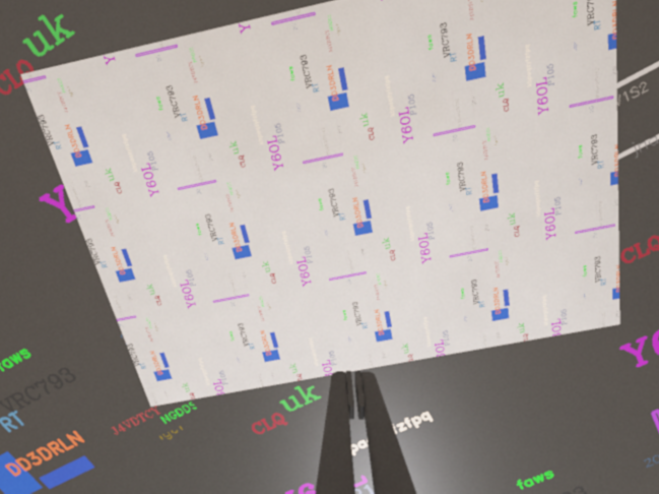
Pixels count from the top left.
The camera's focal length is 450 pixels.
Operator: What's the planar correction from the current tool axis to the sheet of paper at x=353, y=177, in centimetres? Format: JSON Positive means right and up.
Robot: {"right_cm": 0.8, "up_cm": 3.3}
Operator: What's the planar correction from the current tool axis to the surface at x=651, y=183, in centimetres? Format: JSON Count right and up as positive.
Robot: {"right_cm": 17.0, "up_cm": 3.0}
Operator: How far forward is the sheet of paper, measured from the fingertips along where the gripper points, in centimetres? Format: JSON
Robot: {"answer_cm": 12.7}
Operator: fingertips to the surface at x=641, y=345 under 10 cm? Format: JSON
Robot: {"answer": false}
